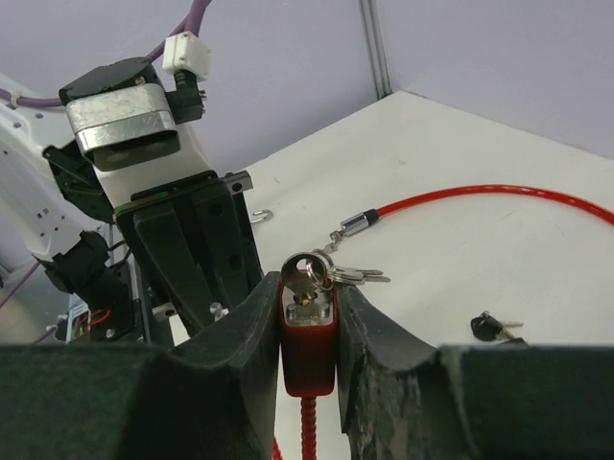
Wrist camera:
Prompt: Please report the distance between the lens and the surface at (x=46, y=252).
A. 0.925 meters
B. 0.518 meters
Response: B

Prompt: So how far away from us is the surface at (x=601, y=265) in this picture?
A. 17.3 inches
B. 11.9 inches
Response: A

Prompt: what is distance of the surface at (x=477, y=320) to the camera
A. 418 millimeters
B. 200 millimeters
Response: A

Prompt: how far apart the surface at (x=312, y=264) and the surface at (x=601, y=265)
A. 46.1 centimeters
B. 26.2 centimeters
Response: A

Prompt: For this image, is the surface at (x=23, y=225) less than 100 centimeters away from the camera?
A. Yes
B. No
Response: A

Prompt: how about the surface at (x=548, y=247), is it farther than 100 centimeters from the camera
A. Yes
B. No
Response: B

